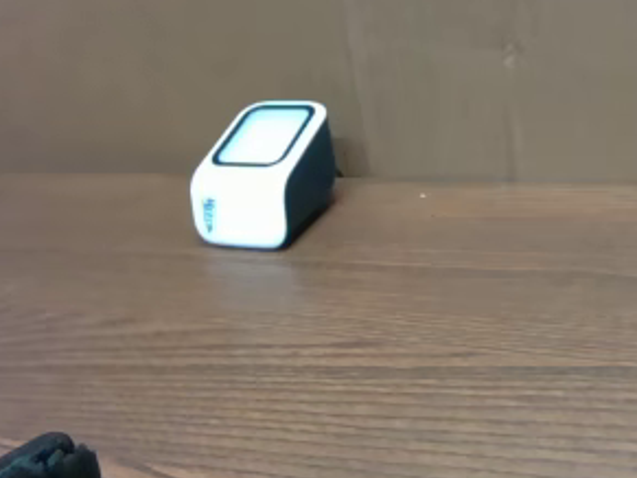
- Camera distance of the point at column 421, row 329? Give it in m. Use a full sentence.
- From where the picture was taken, the point at column 421, row 329 is about 0.458 metres away.
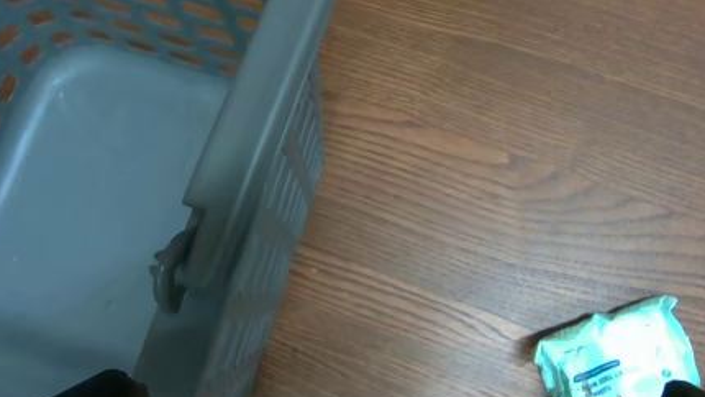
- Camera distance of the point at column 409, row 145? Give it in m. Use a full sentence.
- From where the picture was taken, the point at column 409, row 145 is about 0.418 metres away.
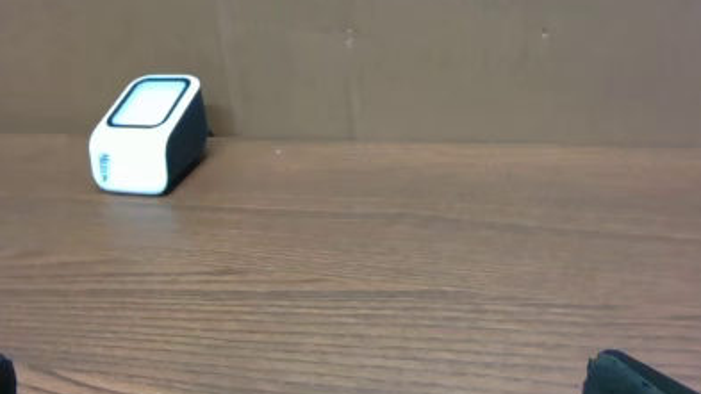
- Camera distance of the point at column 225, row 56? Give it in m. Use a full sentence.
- From where the picture was taken, the point at column 225, row 56 is about 0.653 metres away.
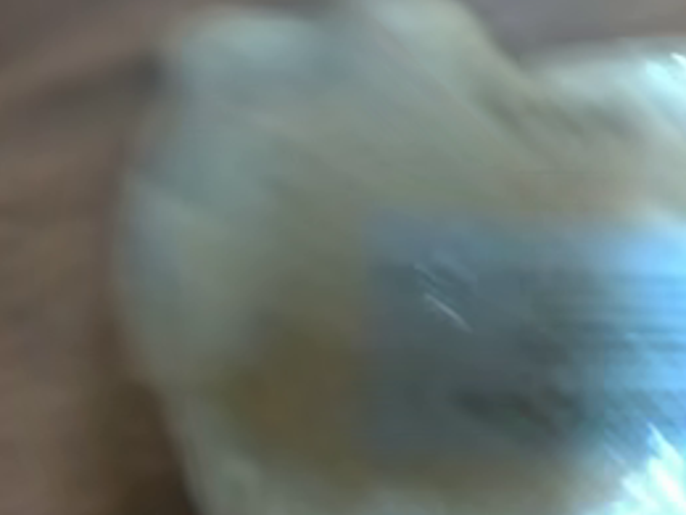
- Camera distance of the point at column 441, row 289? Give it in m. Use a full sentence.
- From where the picture was taken, the point at column 441, row 289 is about 0.153 metres away.
